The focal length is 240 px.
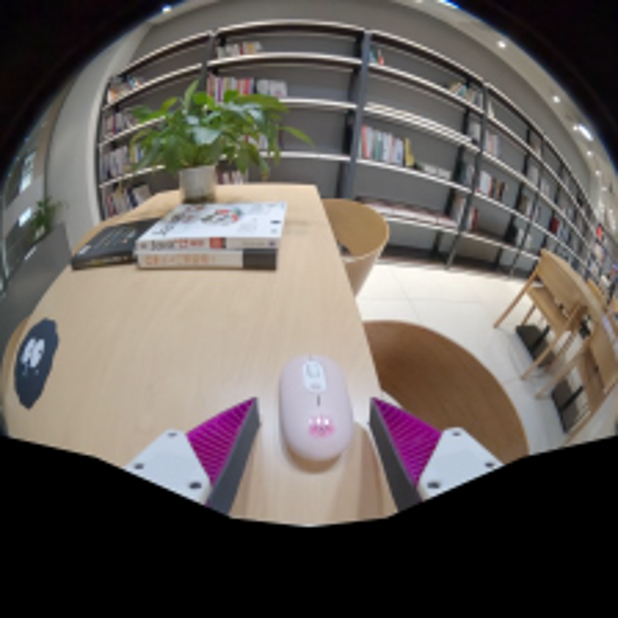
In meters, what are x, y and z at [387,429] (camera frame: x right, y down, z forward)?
(0.042, 0.064, 0.113)

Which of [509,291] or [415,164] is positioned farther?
[509,291]

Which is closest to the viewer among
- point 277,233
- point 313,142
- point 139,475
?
point 139,475

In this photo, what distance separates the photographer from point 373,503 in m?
0.141

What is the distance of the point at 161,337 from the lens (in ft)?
0.829

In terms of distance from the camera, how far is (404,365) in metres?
0.373

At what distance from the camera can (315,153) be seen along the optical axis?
5.060ft

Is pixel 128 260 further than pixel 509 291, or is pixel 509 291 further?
pixel 509 291

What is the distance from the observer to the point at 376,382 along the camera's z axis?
23.8 cm

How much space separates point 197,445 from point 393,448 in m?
0.093

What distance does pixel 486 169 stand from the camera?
1.585 m

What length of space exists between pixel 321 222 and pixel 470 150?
2.108 meters

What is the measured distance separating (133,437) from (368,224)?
77.3 centimetres

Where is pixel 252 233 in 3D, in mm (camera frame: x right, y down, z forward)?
(-90, -119, 363)

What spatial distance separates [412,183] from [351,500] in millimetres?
2300

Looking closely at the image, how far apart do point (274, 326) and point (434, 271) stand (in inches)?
83.57

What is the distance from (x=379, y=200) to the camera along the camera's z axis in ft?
6.192

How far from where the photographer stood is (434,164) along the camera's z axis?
5.442 ft

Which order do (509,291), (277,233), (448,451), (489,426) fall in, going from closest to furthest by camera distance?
1. (448,451)
2. (489,426)
3. (277,233)
4. (509,291)

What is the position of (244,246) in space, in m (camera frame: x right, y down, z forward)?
(-0.101, -0.095, 0.357)

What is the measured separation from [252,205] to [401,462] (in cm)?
50.9

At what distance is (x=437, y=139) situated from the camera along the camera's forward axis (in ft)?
4.890

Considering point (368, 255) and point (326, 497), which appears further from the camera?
point (368, 255)
